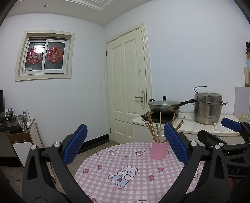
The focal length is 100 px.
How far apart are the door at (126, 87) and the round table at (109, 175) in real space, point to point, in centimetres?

129.9

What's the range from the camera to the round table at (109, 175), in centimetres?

29.8

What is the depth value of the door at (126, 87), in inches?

59.4

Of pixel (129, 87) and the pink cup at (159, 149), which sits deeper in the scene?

pixel (129, 87)

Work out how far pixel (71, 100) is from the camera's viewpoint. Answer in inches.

55.3

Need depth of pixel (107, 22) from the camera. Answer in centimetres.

166.6

